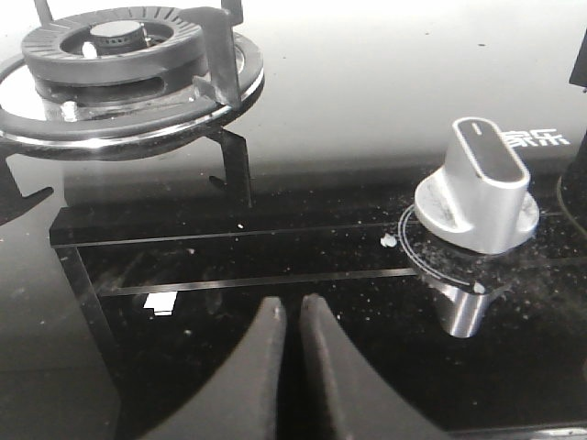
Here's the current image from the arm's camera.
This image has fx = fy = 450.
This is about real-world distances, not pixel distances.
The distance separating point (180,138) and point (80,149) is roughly 5.4 centimetres.
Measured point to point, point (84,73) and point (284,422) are 24.3 centimetres apart.
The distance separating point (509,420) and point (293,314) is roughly 6.9 centimetres.
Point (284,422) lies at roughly 11.0 centimetres from the camera.
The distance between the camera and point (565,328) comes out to 14.3 centimetres.
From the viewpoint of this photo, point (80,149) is 25.3 centimetres away.
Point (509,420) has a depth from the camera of 12.1 centimetres.
